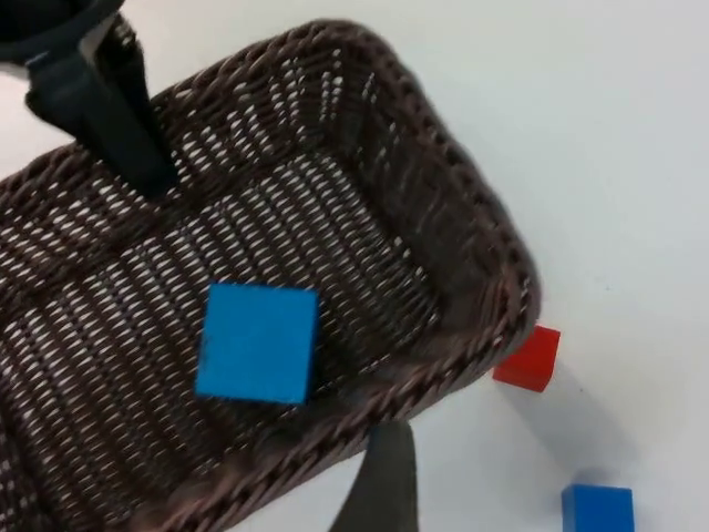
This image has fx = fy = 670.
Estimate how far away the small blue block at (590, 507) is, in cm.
32.1
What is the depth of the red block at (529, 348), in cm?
39.8
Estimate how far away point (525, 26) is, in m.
0.521
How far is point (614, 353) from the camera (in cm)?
40.1
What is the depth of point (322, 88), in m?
0.386
